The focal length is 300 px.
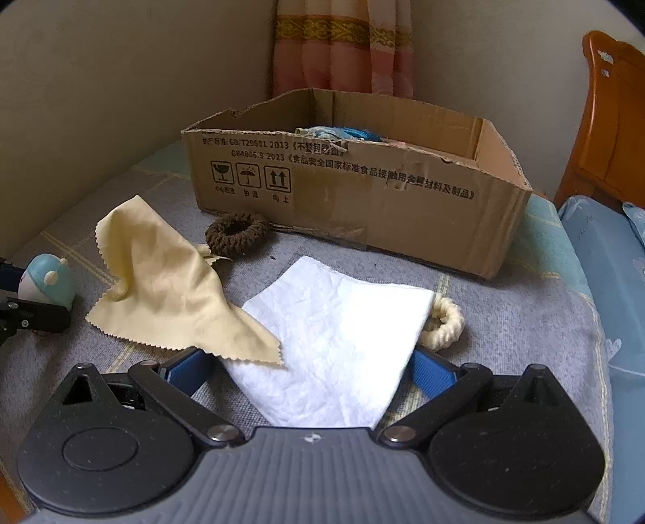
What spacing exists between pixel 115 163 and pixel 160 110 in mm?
117

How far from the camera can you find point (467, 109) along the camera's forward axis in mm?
812

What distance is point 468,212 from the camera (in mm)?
161

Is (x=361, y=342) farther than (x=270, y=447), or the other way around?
(x=361, y=342)

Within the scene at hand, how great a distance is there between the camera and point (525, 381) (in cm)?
7.0

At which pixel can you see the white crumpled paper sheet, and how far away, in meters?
[338, 342], 0.153 meters

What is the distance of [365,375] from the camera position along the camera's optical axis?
0.137m

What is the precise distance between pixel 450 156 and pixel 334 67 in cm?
40.9

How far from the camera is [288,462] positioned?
0.159ft

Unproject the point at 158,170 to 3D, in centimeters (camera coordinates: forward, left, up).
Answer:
(32.3, 19.6, 13.4)

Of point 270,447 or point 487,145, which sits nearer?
point 270,447

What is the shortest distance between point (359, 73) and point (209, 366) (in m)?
0.682

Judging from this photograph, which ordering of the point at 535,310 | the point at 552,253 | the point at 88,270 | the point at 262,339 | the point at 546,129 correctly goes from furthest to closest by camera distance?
the point at 546,129
the point at 552,253
the point at 88,270
the point at 535,310
the point at 262,339

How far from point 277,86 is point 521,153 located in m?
0.860

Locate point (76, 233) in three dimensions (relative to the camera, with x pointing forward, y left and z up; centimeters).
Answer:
(23.1, 24.2, 4.4)

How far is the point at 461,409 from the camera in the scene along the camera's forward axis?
66 millimetres

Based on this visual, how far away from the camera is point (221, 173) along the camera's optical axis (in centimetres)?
21.3

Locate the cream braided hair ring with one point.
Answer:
(443,326)

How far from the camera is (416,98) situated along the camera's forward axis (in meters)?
0.861

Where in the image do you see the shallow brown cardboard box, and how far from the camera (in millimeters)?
(363, 209), 191 millimeters
